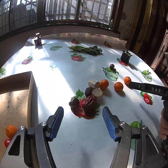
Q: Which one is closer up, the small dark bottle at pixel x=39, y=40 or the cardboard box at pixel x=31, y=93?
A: The cardboard box.
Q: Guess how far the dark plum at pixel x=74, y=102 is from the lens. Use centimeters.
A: 18.5 centimeters.
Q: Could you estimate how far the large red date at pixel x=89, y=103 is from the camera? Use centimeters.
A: 18.5 centimeters.
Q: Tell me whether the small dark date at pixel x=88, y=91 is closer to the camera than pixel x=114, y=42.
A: Yes.
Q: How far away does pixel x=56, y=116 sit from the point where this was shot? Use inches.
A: 3.5 inches.
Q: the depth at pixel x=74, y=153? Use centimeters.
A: 11.7 centimeters.
